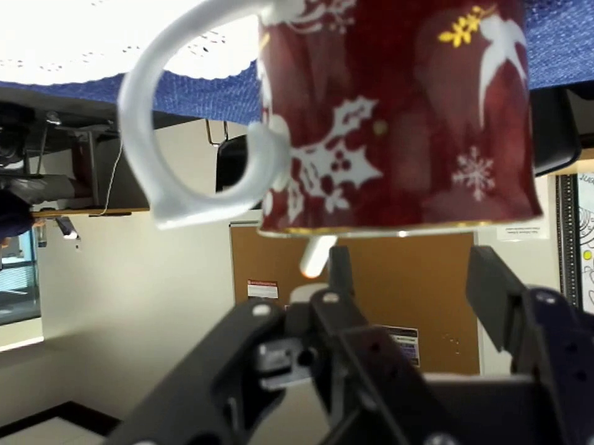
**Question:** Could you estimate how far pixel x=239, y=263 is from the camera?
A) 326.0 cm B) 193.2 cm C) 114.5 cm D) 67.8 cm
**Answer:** A

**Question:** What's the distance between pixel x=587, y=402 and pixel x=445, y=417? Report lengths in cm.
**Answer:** 2.6 cm.

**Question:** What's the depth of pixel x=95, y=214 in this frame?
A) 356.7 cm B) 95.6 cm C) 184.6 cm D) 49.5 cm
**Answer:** A

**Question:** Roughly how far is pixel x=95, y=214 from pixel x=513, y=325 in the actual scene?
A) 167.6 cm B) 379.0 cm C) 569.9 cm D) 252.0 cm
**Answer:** B

